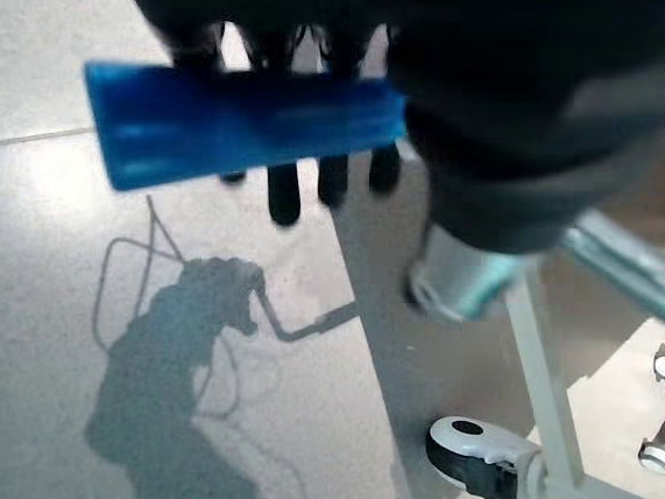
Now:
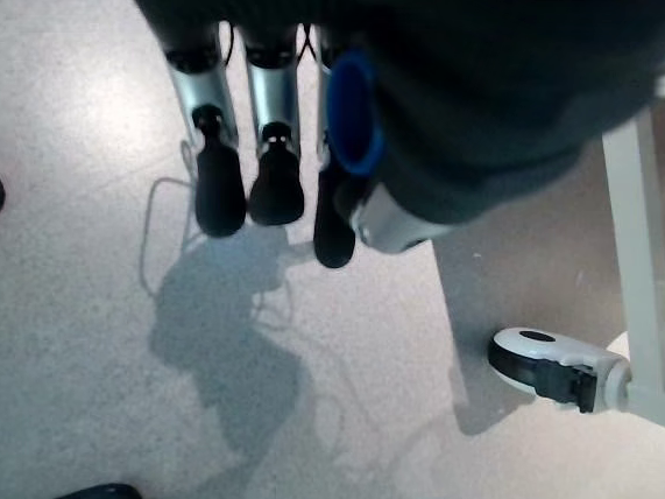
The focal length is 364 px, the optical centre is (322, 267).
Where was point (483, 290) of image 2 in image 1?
[417, 382]
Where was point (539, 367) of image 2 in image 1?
[468, 465]
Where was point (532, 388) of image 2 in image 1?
[464, 485]
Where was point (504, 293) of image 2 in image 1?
[437, 382]
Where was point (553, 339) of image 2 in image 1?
[481, 431]
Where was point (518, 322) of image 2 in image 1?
[452, 410]
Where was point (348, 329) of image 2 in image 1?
[288, 439]
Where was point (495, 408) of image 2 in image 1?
[438, 498]
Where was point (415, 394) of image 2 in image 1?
[358, 497]
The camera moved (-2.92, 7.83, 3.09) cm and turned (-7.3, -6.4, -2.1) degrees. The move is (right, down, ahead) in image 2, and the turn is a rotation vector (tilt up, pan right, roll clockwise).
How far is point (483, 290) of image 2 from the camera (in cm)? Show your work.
Match in image 1: (417, 382)
Lens distortion: small
Without the rotation = (417, 382) rotated by (7.3, 6.4, 2.1) degrees = (455, 340)
Parallax in y = 340 - 290 = 50 px
Pixels from centre = 340 - 267 = 73 px
Depth = (focal length × move down - pixels from centre × move ahead) / parallax = (364 × 7.83 - 73 × 3.09) / 50 = (2850.12 - 225.57) / 50 = 2624.55 / 50 = 52.5 cm
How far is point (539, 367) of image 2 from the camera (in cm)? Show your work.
Match in image 1: (468, 465)
Lens distortion: small
Without the rotation = (468, 465) rotated by (7.3, 6.4, 2.1) degrees = (500, 422)
Parallax in y = 422 - 367 = 55 px
Pixels from centre = 422 - 267 = 155 px
Depth = (focal length × move down - pixels from centre × move ahead) / parallax = (364 × 7.83 - 155 × 3.09) / 55 = (2850.12 - 478.95) / 55 = 2371.17 / 55 = 43.1 cm
